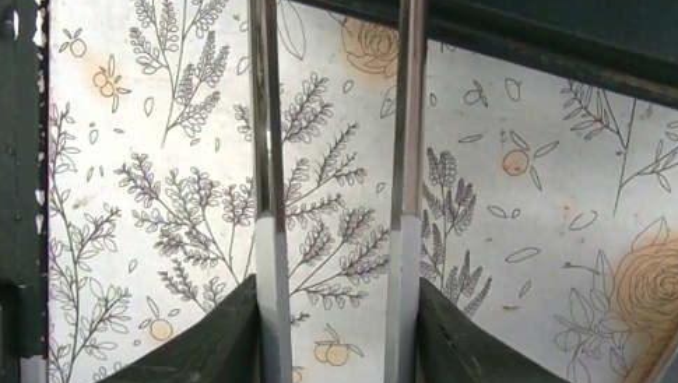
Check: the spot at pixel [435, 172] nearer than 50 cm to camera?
yep
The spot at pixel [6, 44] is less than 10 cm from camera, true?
nope
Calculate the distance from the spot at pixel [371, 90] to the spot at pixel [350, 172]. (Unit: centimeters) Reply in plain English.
Just about 3.0 cm.
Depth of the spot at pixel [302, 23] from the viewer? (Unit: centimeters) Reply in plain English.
That's 20.8 cm.
